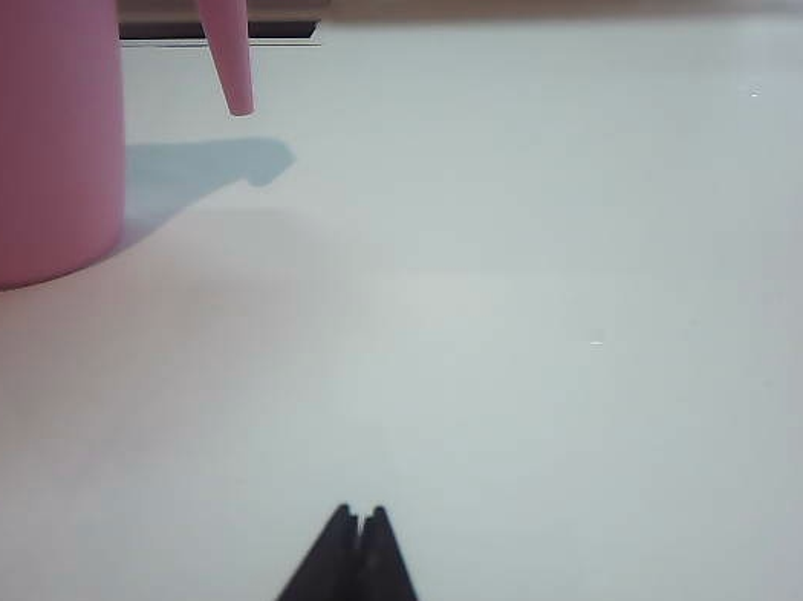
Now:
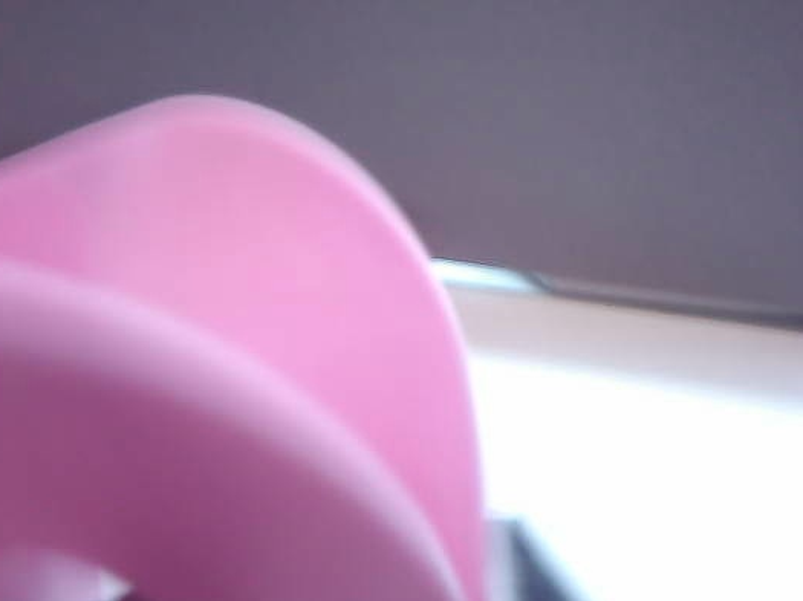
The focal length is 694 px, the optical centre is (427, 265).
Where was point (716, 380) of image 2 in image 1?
[547, 16]
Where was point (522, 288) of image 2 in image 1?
out of view
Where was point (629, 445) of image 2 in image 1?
[478, 49]
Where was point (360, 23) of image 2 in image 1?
out of view
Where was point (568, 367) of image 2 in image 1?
[444, 22]
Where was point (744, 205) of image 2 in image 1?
out of view
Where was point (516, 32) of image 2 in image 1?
out of view
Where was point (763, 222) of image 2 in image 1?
out of view
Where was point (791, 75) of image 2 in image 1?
out of view
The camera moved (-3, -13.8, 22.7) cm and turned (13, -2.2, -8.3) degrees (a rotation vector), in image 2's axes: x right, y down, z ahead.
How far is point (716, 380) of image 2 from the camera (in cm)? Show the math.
Match in image 1: (547, 16)
Lens distortion: small
Corrected for the turn = (547, 16) rotated by (-13, 2.2, 8.3) degrees = (590, 202)
Parallax in y = 202 − 380 = -178 px
Pixels from centre = 202 − 265 = -63 px
Depth = (focal length × move down − pixels from centre × move ahead) ÷ parallax = (694 × (-13.8) − (-63) × 22.7) ÷ (-178) = (-9577.2 − (-1430.1)) ÷ (-178) = -8147.1 ÷ (-178) = 45.8 cm
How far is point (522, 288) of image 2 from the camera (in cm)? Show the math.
Match in image 1: out of view, so can't triangulate
Depth by eye ≈ 57.4 cm
